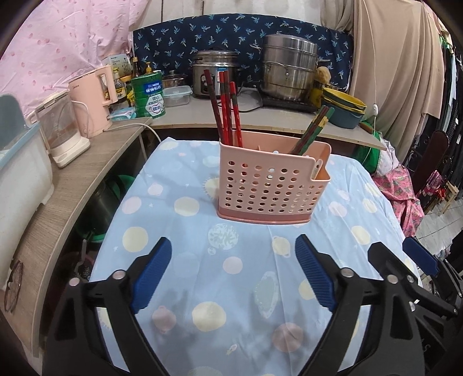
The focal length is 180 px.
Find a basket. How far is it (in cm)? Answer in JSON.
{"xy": [264, 187], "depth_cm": 26.8}
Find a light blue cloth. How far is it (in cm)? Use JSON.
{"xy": [235, 287], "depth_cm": 23.2}
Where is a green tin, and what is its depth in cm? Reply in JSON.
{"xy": [147, 85], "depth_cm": 52.9}
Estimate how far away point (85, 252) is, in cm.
41.3
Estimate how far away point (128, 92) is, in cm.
73.8
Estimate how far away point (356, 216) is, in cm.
33.7
